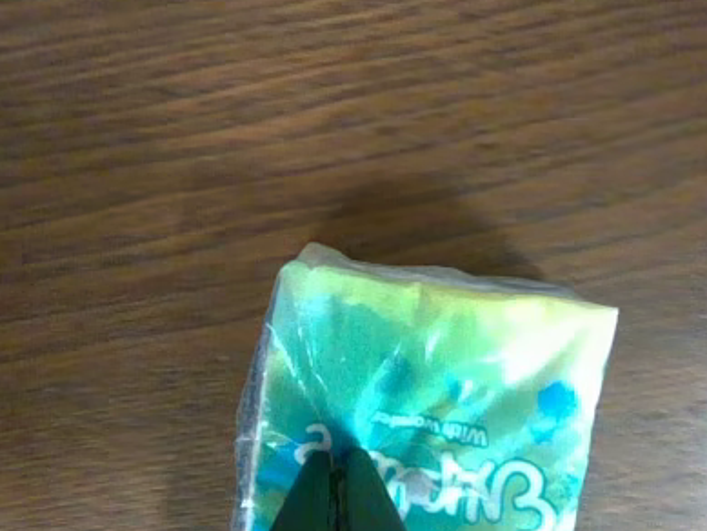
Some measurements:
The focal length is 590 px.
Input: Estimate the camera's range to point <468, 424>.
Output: 9.3 centimetres
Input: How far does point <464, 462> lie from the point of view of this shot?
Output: 9.3 centimetres
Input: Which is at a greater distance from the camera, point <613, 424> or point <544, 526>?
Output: Point <613, 424>
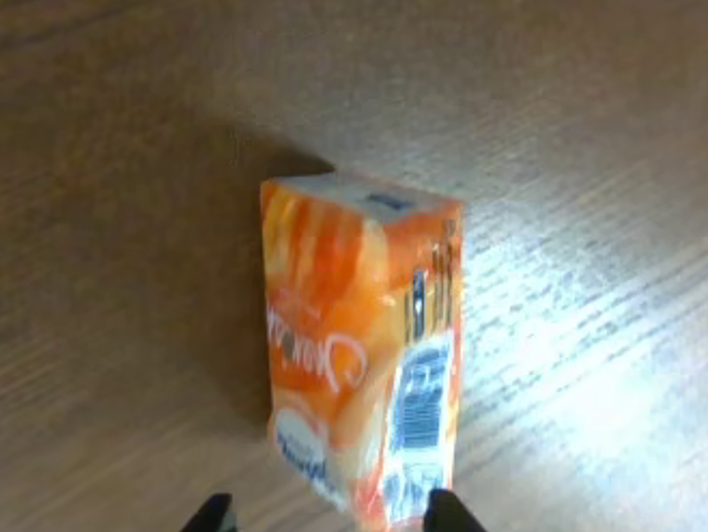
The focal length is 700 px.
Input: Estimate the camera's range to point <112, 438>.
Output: 17.3 centimetres
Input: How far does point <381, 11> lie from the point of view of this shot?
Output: 17.9 centimetres
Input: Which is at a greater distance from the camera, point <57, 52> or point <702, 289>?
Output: Point <702, 289>
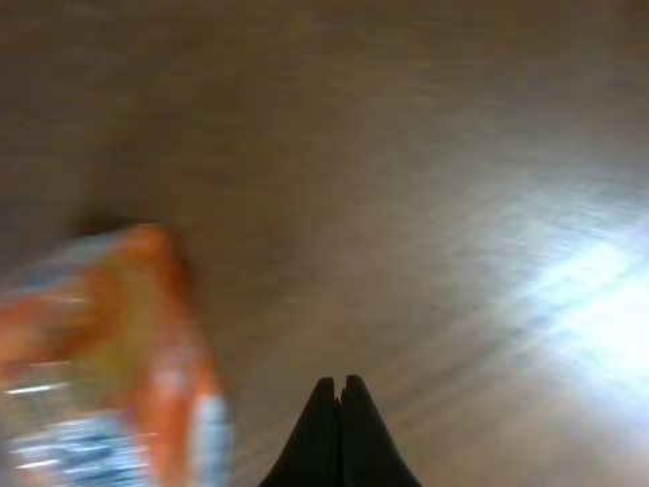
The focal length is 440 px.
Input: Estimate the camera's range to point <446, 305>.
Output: 14.7 centimetres
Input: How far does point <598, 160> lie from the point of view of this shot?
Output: 14.0 centimetres
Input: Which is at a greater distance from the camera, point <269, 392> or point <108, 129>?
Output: Point <269, 392>
